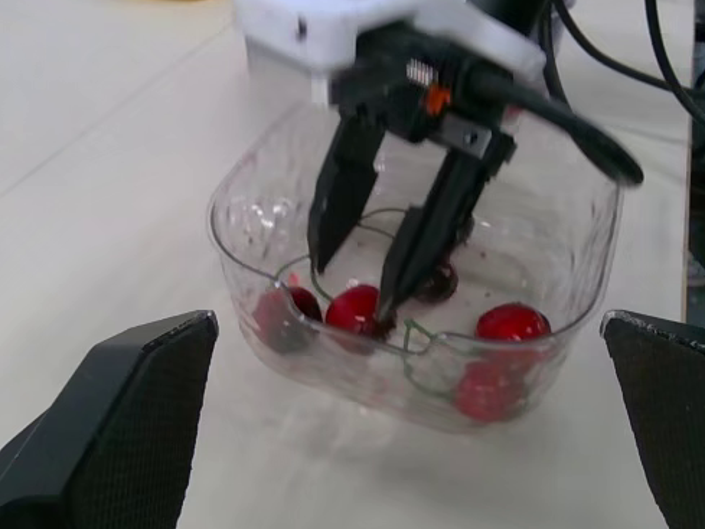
distance camera point [257, 454] Answer: approximately 23.0 cm
i need the depth for point [656, 346] Answer: approximately 8.6 cm
Would you say point [289, 392] or point [366, 3] is farther from the camera? Answer: point [289, 392]
Depth order question: does point [268, 503] come after point [678, 353] going away from the camera? Answer: yep
Distance of point [686, 340] from the lens? Answer: approximately 7.9 cm
In the actual world, point [678, 353] is how far from point [366, 3]? Answer: approximately 11.1 cm
